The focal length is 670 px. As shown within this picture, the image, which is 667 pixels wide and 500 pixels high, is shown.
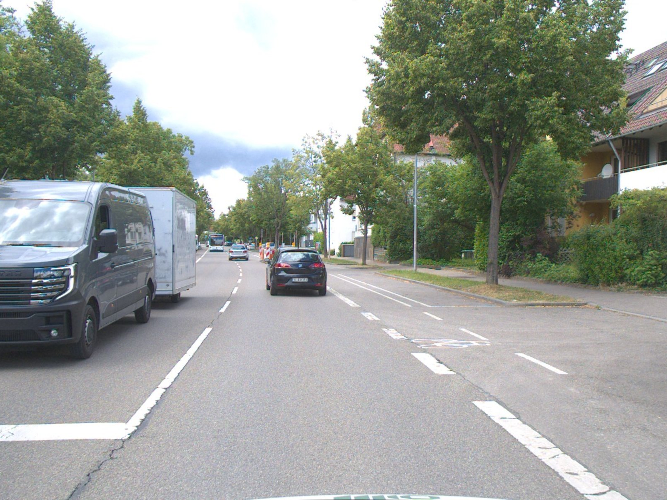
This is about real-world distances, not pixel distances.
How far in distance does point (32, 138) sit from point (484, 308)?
22.5 meters

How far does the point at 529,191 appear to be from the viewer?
2696 cm

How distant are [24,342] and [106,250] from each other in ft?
5.79

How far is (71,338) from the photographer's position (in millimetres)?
8796

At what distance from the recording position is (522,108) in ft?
61.5

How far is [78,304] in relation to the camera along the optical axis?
8.89 meters

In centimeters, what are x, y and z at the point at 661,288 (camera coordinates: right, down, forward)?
(936, 103, 1896)

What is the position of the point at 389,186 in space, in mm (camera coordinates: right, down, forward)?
(3585, -3917, 43142)

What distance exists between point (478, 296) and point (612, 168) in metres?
19.9

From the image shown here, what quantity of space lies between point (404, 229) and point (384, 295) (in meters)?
31.4

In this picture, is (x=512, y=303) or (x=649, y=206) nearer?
(x=512, y=303)

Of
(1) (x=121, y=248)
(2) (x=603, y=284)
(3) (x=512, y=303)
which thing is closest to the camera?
(1) (x=121, y=248)

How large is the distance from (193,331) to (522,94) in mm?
11466

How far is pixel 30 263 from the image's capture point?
28.7 feet

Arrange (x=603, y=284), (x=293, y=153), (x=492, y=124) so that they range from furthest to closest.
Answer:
(x=293, y=153) > (x=603, y=284) > (x=492, y=124)

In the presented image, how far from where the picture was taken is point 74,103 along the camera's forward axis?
3293cm

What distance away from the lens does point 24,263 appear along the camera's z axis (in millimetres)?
8780

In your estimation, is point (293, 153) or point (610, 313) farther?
point (293, 153)

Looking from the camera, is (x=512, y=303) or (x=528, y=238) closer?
(x=512, y=303)

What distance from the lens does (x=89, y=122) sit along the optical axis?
31376 mm

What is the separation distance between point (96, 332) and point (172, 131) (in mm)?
71501

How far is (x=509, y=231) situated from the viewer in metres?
28.6

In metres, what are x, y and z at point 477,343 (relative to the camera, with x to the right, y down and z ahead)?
(2.33, 1.44, 10.80)
